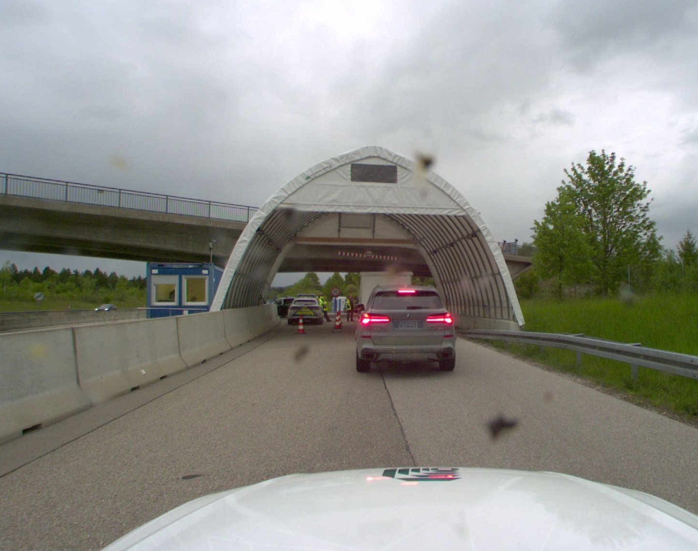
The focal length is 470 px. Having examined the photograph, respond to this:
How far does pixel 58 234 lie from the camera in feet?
97.9

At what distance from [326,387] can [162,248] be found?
89.5 feet

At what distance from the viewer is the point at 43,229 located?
29.5 m

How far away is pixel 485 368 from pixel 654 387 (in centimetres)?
327

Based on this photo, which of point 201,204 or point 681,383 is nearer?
point 681,383

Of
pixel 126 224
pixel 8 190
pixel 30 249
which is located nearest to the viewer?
pixel 8 190

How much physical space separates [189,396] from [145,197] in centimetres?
2538

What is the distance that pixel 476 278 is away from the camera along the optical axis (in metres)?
19.9

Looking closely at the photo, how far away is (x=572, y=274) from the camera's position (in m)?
25.6

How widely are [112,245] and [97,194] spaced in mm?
7404

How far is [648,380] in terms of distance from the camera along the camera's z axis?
23.7ft

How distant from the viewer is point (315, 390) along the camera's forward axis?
24.9 feet

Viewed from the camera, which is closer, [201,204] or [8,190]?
[8,190]

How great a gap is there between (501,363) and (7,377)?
8.28 meters

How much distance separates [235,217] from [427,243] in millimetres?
13892

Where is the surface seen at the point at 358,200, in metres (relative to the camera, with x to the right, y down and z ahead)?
(0.44, -2.54, 16.30)

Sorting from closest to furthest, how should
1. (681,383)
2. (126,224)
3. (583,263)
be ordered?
(681,383), (583,263), (126,224)

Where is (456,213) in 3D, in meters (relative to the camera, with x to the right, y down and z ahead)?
(3.94, -2.19, 16.41)

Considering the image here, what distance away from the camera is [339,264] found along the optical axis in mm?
44254

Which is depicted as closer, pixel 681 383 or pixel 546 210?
pixel 681 383

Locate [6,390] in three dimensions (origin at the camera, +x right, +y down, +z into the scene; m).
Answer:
(-3.84, 1.31, 5.93)

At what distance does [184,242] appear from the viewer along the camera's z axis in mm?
32990

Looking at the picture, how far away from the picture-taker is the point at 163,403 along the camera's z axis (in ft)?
23.8
